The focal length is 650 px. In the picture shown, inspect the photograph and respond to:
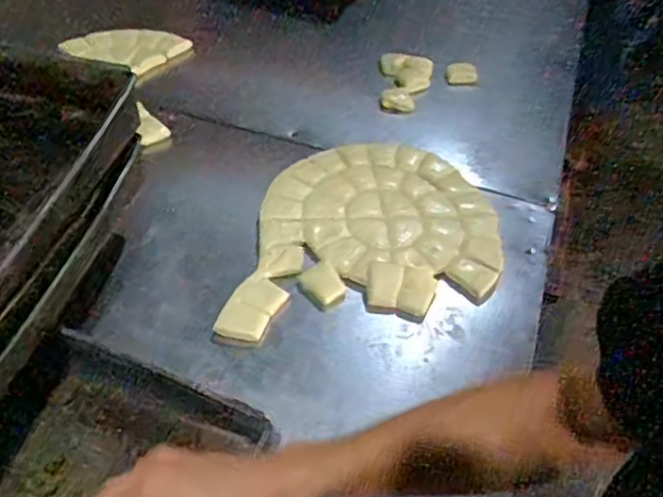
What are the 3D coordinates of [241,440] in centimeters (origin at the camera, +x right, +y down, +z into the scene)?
(-8.9, 19.0, 64.2)

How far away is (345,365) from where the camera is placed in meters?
0.708

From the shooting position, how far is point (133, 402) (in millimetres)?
637

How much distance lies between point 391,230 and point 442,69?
381 millimetres

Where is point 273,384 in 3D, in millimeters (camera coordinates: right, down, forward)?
(-63, 147, 699)

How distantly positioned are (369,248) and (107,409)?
0.350 m

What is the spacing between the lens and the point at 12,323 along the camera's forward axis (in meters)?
0.630

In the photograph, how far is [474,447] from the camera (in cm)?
45.3

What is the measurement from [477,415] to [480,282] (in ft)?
1.083

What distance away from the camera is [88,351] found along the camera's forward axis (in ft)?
2.083

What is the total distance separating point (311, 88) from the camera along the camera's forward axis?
108.5cm

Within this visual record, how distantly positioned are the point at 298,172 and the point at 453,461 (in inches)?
20.22

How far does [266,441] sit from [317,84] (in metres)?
0.644

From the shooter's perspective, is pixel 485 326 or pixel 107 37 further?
pixel 107 37

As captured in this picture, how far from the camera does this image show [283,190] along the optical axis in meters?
0.857

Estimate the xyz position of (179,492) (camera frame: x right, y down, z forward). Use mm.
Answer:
(-96, 155, 412)

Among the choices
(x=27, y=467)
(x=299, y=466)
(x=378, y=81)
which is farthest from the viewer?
(x=378, y=81)

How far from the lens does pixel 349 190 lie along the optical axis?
868 millimetres

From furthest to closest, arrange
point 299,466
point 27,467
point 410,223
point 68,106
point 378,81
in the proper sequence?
point 378,81
point 410,223
point 68,106
point 27,467
point 299,466

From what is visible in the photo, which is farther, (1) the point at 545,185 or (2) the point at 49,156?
(1) the point at 545,185

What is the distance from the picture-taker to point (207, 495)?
414 mm

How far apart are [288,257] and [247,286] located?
0.214 ft

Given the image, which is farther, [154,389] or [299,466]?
[154,389]
